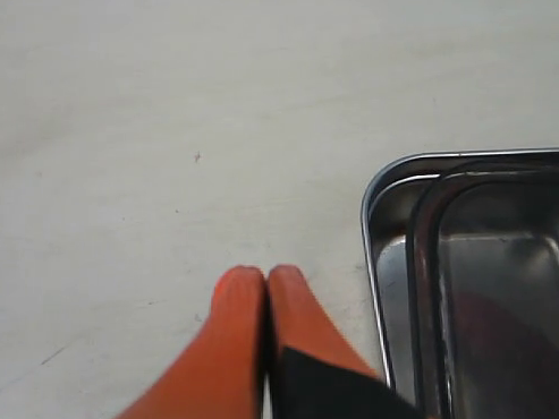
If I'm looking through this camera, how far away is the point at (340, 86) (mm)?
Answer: I'd say 372 mm.
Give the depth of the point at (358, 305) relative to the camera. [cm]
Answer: I'd estimate 29.9 cm.
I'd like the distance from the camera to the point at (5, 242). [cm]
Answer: Somewhere near 30.8 cm.
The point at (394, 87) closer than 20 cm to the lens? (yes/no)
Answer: no
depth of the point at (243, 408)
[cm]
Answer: That's 7.0 cm.
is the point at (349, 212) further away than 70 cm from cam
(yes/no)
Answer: no
